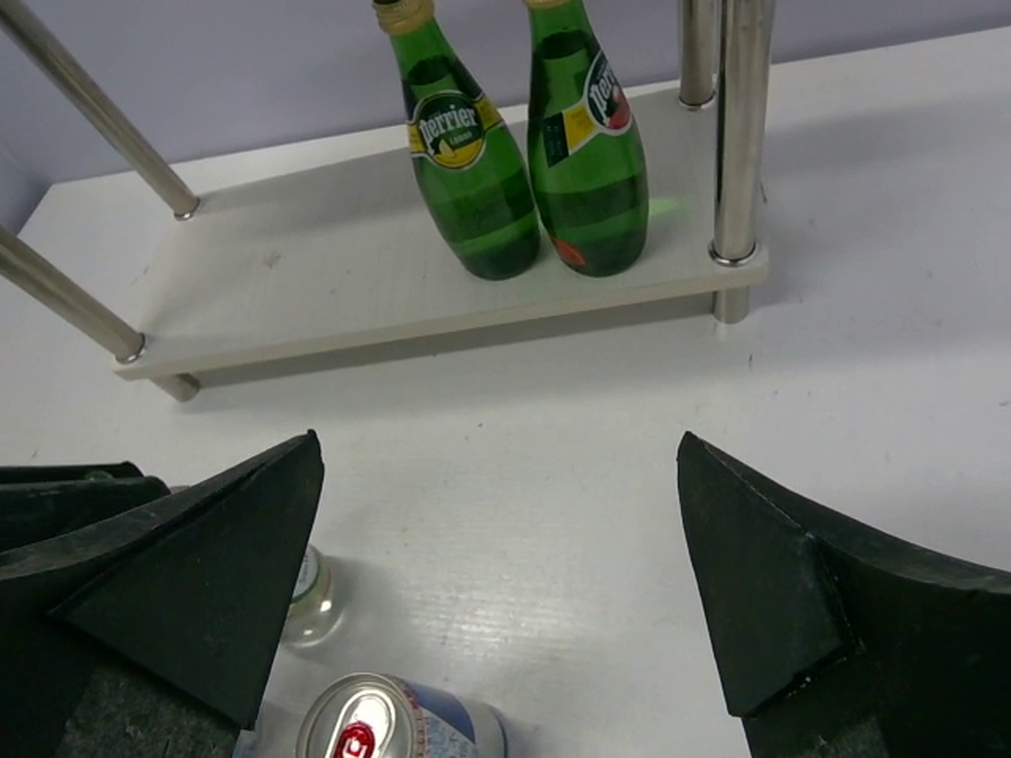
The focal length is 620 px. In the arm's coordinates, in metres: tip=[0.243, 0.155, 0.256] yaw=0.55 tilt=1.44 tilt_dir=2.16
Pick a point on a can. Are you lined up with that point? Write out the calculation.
Can: pixel (370, 714)
Where the gripper would land, going straight down: (632, 634)
Error right in the picture ≈ -0.088 m
Error up in the picture ≈ -0.048 m
Picture right, in the arm's axes = (cos(yaw), sin(yaw)) = (cos(0.55), sin(0.55)) = (0.853, 0.523)
Picture up, in the arm's axes = (-sin(yaw), cos(yaw)) = (-0.523, 0.853)
Move = error right × picture right + error up × picture up = -0.088 × (0.853, 0.523) + (-0.048) × (-0.523, 0.853) = (-0.050, -0.087) m
Goal = tip + move = (0.243, 0.155) + (-0.050, -0.087) = (0.193, 0.068) m
Distance to move = √((-0.050)² + (-0.087)²) = 0.100 m
Lined up (within 0.02 m)? 0.100 ≥ 0.02, so no
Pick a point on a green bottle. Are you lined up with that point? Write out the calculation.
Green bottle: pixel (468, 161)
Where the gripper would land, going straight down: (632, 634)
Error right in the picture ≈ -0.049 m
Error up in the picture ≈ 0.224 m
Picture right, in the arm's axes = (cos(yaw), sin(yaw)) = (cos(0.55), sin(0.55)) = (0.853, 0.523)
Picture up, in the arm's axes = (-sin(yaw), cos(yaw)) = (-0.523, 0.853)
Move = error right × picture right + error up × picture up = -0.049 × (0.853, 0.523) + 0.224 × (-0.523, 0.853) = (-0.159, 0.165) m
Goal = tip + move = (0.243, 0.155) + (-0.159, 0.165) = (0.084, 0.320) m
Distance to move = √((-0.159)² + 0.165²) = 0.229 m
Lined up (within 0.02 m)? 0.229 ≥ 0.02, so no
